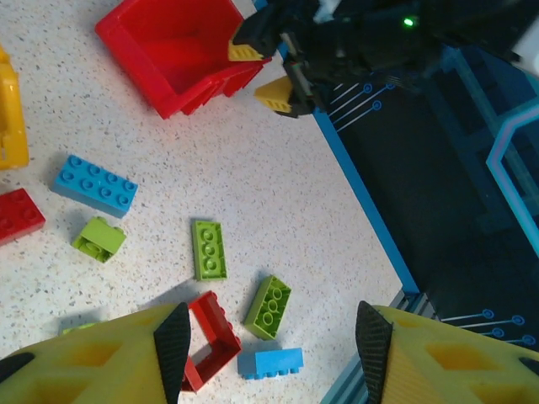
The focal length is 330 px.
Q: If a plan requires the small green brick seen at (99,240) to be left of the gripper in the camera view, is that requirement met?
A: Yes.
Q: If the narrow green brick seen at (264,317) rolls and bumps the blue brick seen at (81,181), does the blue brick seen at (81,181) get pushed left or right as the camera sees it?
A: Left.
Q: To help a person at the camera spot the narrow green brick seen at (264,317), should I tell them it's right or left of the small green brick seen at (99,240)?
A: Right.
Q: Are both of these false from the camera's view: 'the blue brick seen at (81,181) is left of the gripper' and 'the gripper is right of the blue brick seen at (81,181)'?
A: No.
